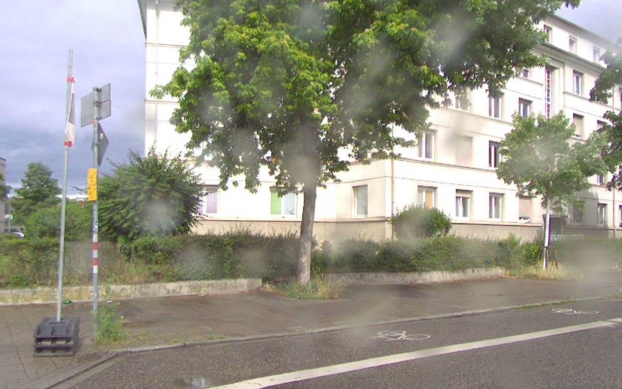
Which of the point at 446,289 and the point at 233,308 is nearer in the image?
the point at 233,308

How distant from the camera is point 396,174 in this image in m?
25.2

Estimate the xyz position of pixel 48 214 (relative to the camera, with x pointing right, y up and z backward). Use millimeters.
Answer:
(-13061, -902, -22465)

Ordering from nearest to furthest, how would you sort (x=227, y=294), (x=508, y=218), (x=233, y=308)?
(x=233, y=308), (x=227, y=294), (x=508, y=218)

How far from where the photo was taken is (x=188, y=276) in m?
10.5

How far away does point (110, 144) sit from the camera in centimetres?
609

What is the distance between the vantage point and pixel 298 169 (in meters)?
12.3

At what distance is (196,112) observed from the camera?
10053mm

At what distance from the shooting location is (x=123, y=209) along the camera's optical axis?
1328 centimetres

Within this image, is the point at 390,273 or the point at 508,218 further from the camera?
the point at 508,218

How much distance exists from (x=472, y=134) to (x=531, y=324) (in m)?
23.1

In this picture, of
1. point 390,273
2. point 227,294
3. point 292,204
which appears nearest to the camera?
point 227,294

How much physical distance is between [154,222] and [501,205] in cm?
2357

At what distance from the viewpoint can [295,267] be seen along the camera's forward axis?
37.5 feet

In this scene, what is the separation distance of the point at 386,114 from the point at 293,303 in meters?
4.09

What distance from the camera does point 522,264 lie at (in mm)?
18255

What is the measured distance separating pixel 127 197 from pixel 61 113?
8.48m

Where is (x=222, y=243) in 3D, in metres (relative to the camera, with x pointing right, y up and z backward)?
(-2.09, -1.11, -11.04)

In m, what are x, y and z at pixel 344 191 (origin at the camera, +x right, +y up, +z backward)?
(1.79, 0.17, -26.92)

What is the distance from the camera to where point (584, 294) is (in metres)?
12.3

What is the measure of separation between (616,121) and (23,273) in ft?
120

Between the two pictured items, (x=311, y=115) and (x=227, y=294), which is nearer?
(x=311, y=115)

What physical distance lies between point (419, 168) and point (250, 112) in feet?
60.3
